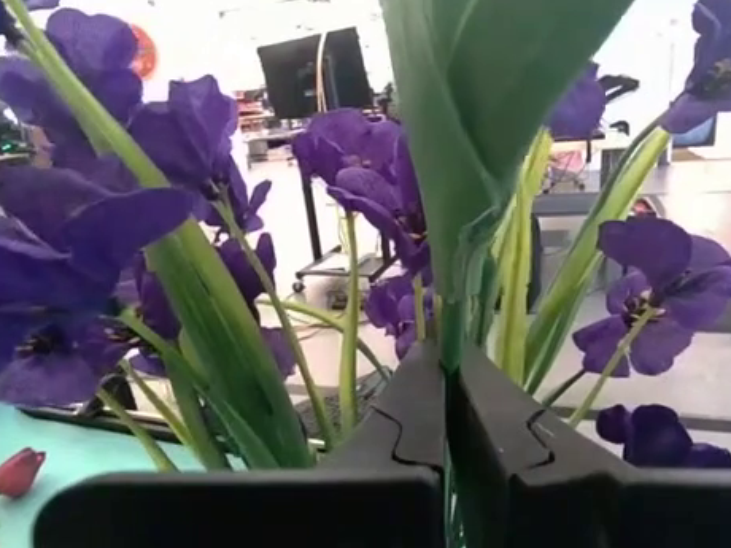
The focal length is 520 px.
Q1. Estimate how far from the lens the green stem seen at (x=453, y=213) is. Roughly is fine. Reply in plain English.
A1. The distance between the lens and the green stem seen at (x=453, y=213) is 0.09 metres.

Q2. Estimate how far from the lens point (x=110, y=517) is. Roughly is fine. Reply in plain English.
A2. The distance between the lens and point (x=110, y=517) is 0.04 metres.

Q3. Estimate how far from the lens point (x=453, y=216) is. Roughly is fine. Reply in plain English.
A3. The distance between the lens and point (x=453, y=216) is 0.09 metres.

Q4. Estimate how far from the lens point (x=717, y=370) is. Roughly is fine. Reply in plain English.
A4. The distance between the lens and point (x=717, y=370) is 1.95 metres.

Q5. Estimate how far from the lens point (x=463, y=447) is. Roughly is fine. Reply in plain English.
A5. The distance between the lens and point (x=463, y=447) is 0.08 metres.

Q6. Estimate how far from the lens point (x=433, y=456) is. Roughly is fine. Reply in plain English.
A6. The distance between the lens and point (x=433, y=456) is 0.06 metres.

